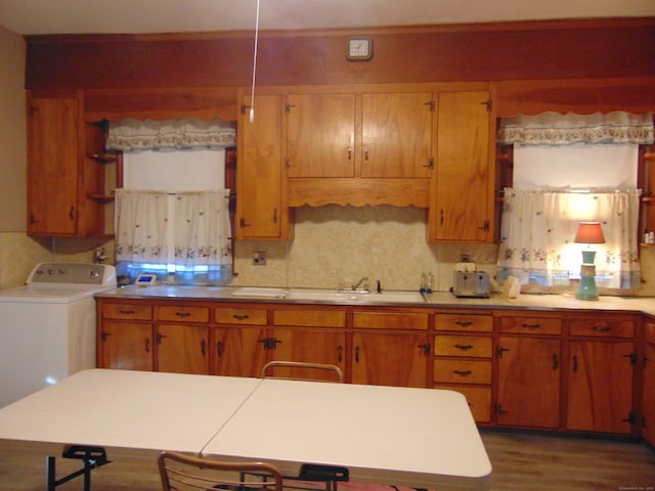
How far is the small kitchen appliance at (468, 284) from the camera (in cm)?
307.0
